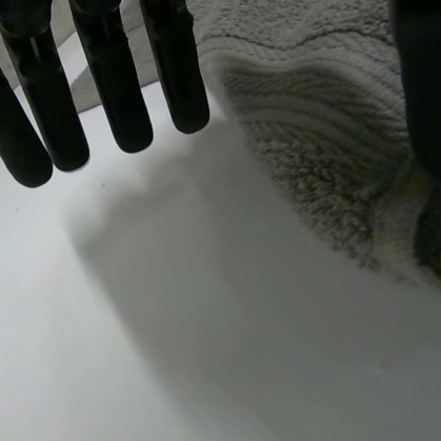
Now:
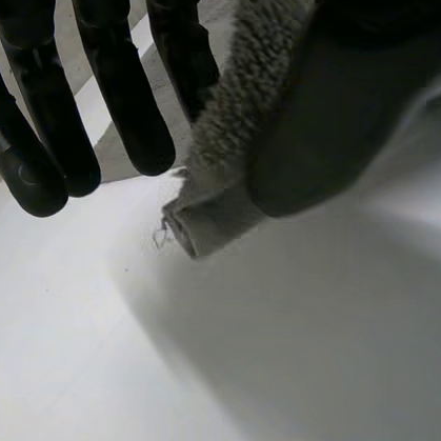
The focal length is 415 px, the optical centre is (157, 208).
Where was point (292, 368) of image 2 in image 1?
[288, 274]
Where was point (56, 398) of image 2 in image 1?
[11, 314]
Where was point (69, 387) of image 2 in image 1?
[27, 303]
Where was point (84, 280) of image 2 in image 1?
[57, 198]
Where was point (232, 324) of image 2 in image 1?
[219, 231]
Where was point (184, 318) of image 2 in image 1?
[164, 228]
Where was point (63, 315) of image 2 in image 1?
[30, 233]
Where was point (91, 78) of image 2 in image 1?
hidden
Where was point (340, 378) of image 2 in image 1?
[349, 282]
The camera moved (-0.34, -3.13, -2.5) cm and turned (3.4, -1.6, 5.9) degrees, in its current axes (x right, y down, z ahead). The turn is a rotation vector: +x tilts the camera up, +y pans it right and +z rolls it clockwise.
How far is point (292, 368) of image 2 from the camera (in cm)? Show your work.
In image 1: (288, 274)
Lens distortion: small
With the camera's turn undone = (288, 274) rotated by (-3.4, 1.6, -5.9) degrees = (310, 285)
Shift in y = 285 − 368 = -83 px
Pixels from centre = 285 − 208 = 77 px
Depth = (focal length × move down − pixels from centre × move ahead) ÷ shift = (415 × (-3.13) − 77 × (-2.5)) ÷ (-83) = (-1298.95 − (-192.5)) ÷ (-83) = -1106.45 ÷ (-83) = 13.3 cm
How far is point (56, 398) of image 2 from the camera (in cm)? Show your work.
In image 1: (11, 314)
Lens distortion: small
With the camera's turn undone = (11, 314) rotated by (-3.4, 1.6, -5.9) degrees = (34, 354)
Shift in y = 354 − 398 = -44 px
Pixels from centre = 354 − 208 = 146 px
Depth = (focal length × move down − pixels from centre × move ahead) ÷ shift = (415 × (-3.13) − 146 × (-2.5)) ÷ (-44) = (-1298.95 − (-365)) ÷ (-44) = -933.95 ÷ (-44) = 21.2 cm
